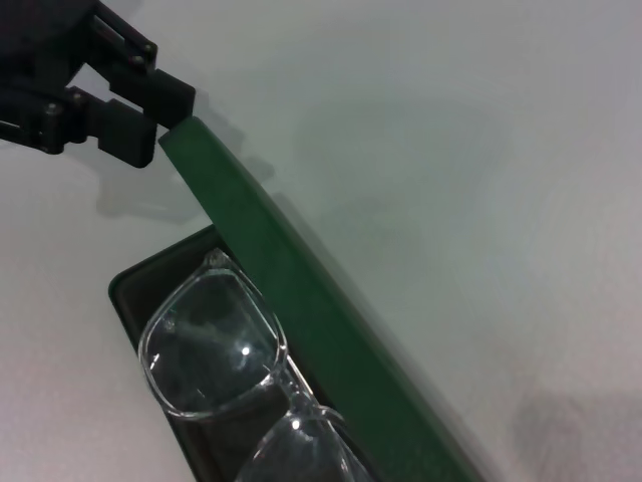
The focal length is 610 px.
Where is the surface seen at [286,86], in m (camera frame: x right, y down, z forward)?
(-0.021, -0.077, 0.303)

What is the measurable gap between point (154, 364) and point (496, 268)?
13.4cm

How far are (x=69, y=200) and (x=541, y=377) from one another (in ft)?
0.688

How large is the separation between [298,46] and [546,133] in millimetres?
132

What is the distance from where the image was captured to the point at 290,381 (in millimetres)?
215

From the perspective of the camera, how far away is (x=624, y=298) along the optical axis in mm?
227

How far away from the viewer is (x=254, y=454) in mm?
203

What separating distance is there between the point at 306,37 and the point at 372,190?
0.108 metres

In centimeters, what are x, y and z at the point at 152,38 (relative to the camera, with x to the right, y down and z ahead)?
(-9.4, -11.0, 33.0)

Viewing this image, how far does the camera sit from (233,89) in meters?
0.304

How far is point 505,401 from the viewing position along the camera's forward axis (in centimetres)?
20.9

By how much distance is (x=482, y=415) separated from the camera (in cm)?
20.7

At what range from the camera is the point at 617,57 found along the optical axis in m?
0.296

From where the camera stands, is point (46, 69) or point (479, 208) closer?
point (46, 69)

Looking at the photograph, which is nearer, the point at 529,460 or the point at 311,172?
the point at 529,460

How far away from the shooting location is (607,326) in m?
0.221

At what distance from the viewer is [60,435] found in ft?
0.707

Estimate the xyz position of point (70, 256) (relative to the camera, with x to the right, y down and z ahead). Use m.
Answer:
(-0.108, 0.006, 0.257)

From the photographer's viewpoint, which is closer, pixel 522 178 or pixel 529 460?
pixel 529 460

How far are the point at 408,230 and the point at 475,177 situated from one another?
0.040 metres

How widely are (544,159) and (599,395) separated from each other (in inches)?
4.13
